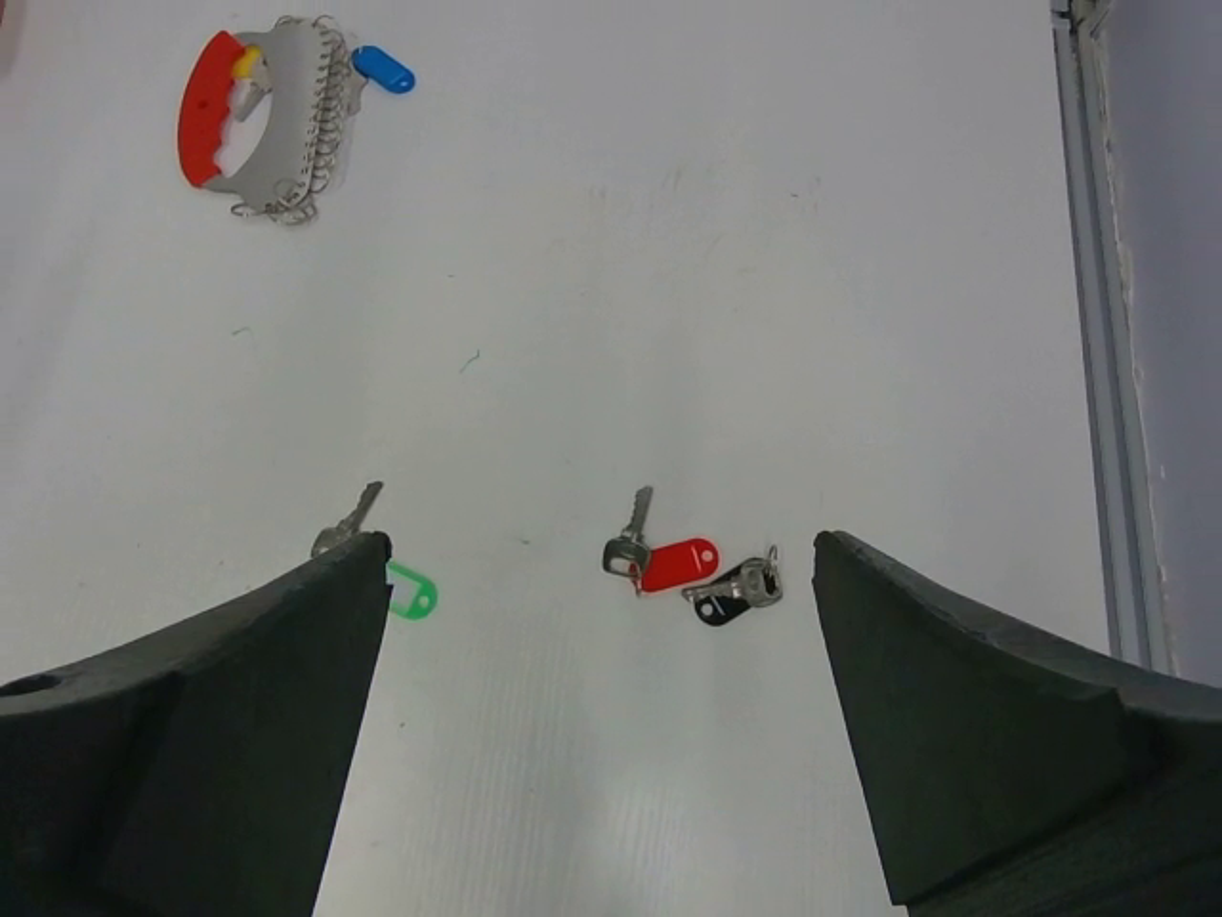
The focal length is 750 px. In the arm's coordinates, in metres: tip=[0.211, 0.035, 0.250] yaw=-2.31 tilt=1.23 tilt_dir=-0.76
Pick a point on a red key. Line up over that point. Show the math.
Red key: at (690, 562)
Spot straight below the gripper: (588, 652)
Error right in the image ≈ 0.053 m
Error up in the image ≈ 0.046 m
Image right, in the arm's axes = (cos(yaw), sin(yaw)) = (cos(-2.31), sin(-2.31)) = (-0.674, -0.739)
Image up, in the arm's axes = (-sin(yaw), cos(yaw)) = (0.739, -0.674)
Move = error right × image right + error up × image up = 0.053 × (-0.674, -0.739) + 0.046 × (0.739, -0.674) = (-0.002, -0.070) m
New position = tip + move = (0.211, 0.035) + (-0.002, -0.070) = (0.209, -0.035) m
Distance to move = √((-0.002)² + (-0.070)²) = 0.070 m
Lined up before moving (within 0.02 m)? 0.070 ≥ 0.02, so no
